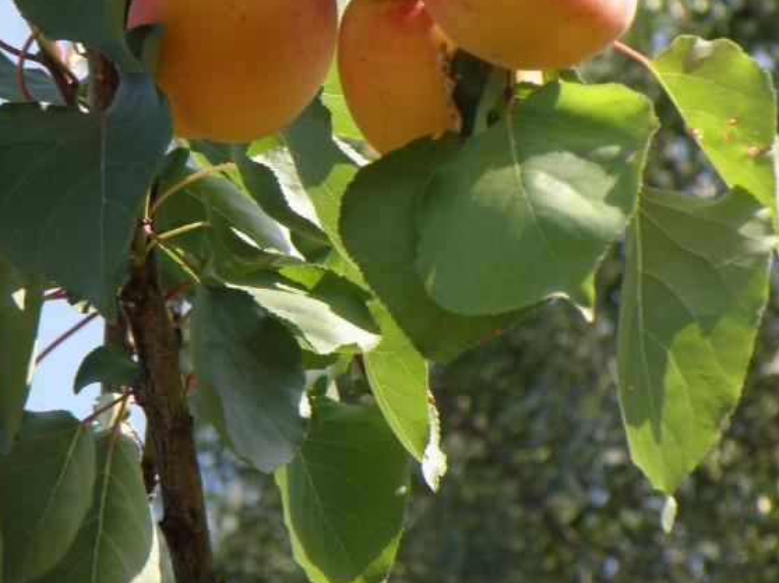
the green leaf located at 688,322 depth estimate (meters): 0.578
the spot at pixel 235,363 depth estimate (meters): 0.633
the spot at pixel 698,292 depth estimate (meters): 0.579
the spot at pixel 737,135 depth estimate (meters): 0.583
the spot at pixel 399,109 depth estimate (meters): 0.587
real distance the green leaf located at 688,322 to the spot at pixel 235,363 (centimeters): 12.1
